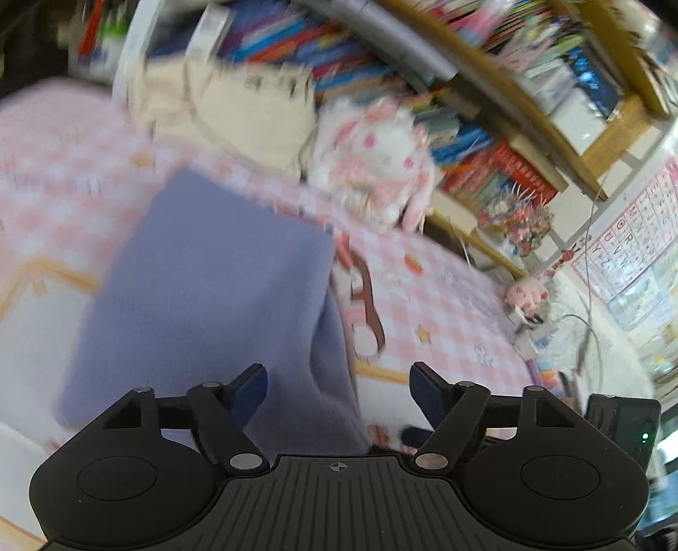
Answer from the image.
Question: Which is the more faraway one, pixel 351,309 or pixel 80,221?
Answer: Pixel 351,309

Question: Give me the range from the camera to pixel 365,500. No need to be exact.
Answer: 5 cm

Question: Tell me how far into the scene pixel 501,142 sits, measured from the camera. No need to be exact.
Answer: 53 cm

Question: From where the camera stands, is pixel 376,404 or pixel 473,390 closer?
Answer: Pixel 473,390

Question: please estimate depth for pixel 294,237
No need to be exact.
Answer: 26 cm

